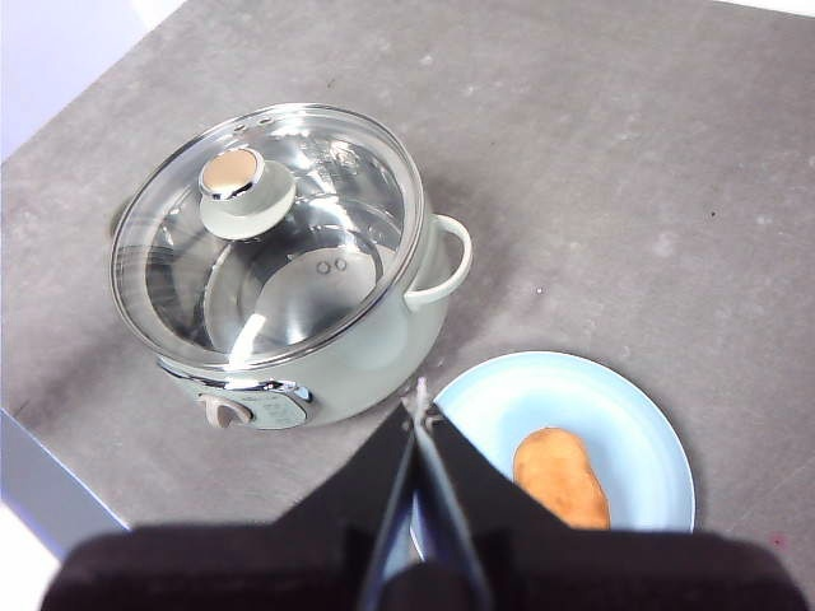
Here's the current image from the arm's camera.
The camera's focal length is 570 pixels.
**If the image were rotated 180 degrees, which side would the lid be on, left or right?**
right

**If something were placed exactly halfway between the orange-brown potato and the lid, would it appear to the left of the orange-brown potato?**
yes

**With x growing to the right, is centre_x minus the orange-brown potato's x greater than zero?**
no

